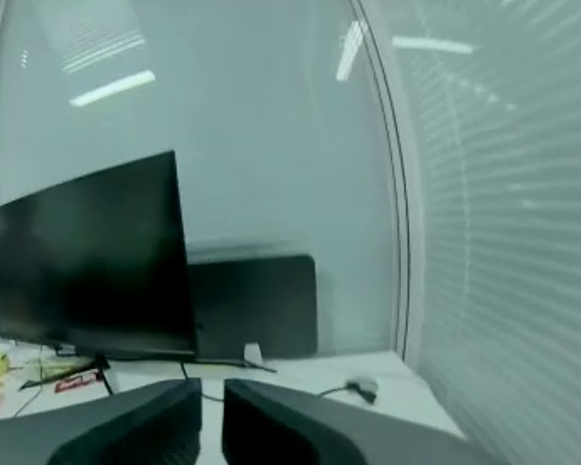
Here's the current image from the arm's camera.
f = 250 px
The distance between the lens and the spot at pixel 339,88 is 0.58 metres.
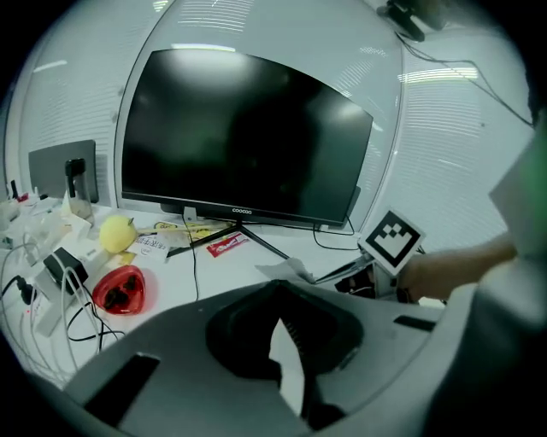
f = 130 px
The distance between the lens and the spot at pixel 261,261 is 0.31 metres.
